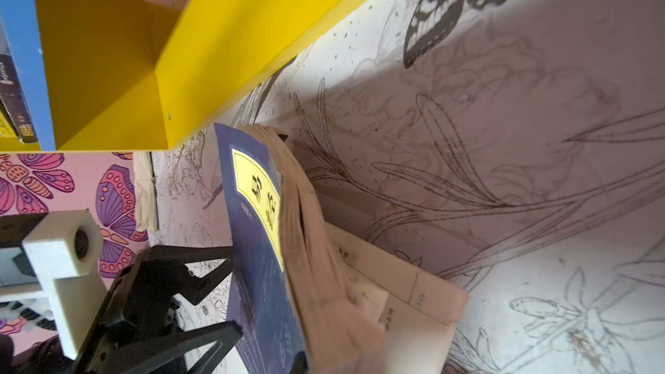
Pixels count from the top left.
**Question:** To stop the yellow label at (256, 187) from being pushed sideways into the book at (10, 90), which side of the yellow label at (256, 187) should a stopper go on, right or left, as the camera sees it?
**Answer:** left

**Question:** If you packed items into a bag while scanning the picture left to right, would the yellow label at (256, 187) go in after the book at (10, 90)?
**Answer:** yes

